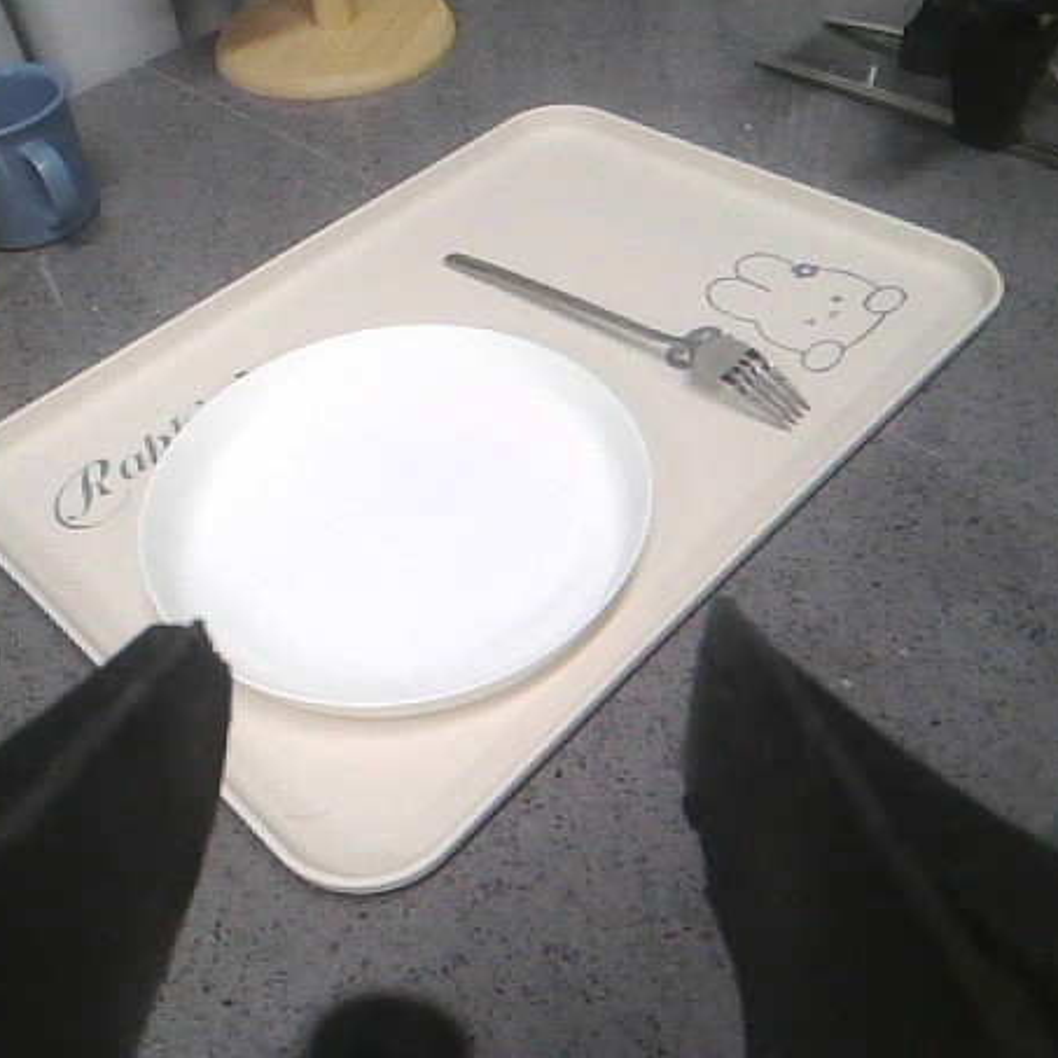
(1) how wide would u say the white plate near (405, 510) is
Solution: 0.184 meters
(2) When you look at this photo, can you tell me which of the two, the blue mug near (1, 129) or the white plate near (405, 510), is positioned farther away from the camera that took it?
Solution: the blue mug
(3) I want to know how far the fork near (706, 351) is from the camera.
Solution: 0.470 meters
